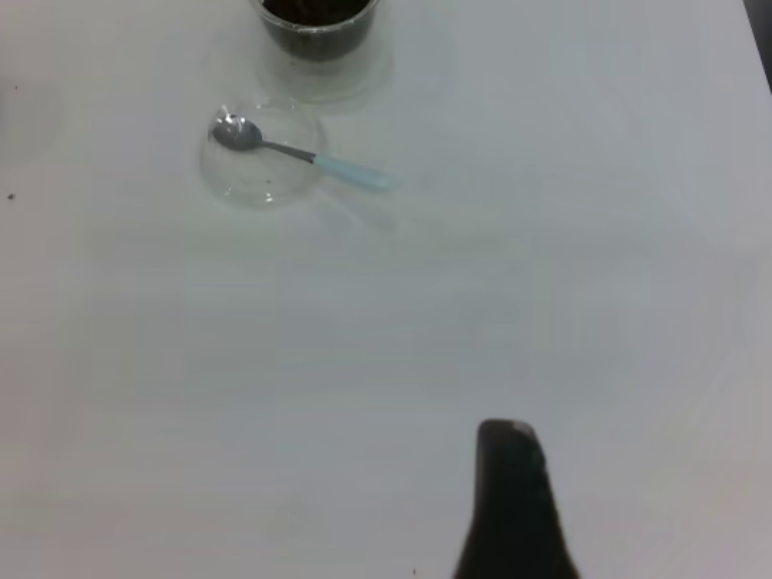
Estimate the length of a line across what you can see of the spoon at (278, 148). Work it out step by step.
Actual size ~ 12.4 cm
Edge pixels: (216, 123), (380, 191)
Apparent size = sqrt((380 - 216)**2 + (191 - 123)**2) = 178 px
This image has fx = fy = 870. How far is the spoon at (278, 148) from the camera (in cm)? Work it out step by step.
Distance from the camera = focal length * actual size / apparent size = 870 * 12.4 / 178 = 60.6 cm
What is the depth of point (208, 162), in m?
0.579
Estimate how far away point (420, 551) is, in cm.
44.8
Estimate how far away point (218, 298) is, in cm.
52.5
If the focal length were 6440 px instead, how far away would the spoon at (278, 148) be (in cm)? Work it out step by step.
Distance from the camera = focal length * actual size / apparent size = 6440 * 12.4 / 178 = 448.6 cm
